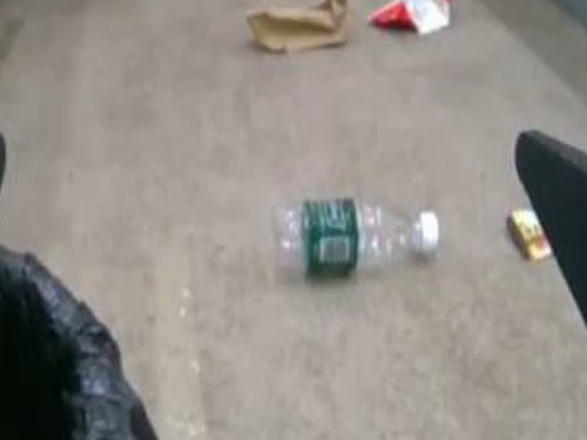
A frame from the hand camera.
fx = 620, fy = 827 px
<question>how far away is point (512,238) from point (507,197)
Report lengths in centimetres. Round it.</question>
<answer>7 centimeters</answer>
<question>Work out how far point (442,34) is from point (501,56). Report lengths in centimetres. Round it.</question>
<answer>12 centimeters</answer>
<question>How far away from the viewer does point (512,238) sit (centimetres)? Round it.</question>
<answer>75 centimeters</answer>
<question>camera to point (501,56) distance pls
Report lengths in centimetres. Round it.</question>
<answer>109 centimeters</answer>
